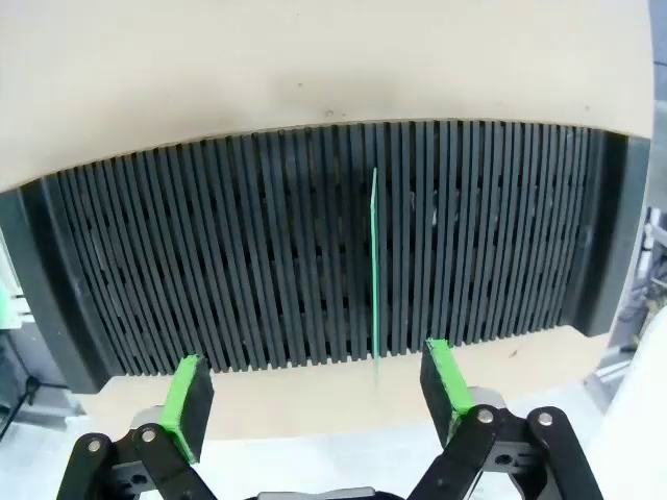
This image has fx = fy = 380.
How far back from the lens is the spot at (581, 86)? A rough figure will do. around 23 cm
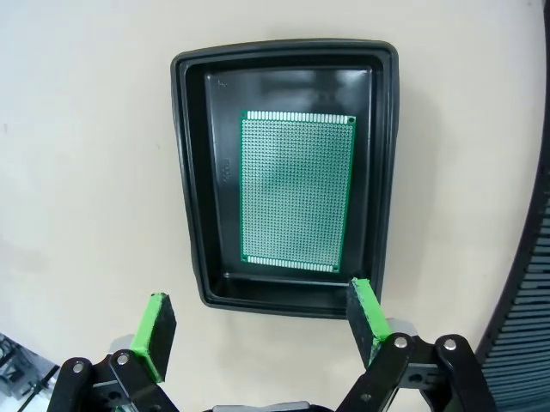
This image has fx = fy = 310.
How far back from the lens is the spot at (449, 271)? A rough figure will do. around 22 cm
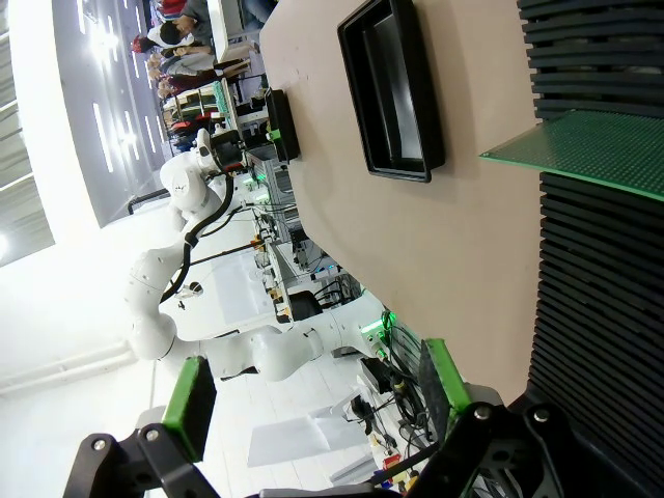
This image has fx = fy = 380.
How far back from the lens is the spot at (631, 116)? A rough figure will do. around 14 cm
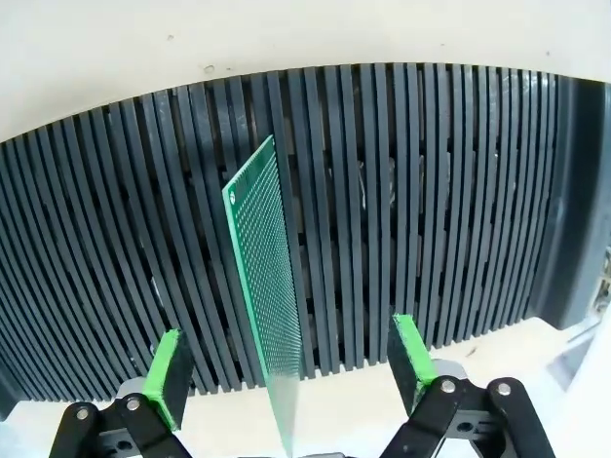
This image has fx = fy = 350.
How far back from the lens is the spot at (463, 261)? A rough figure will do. around 19 cm
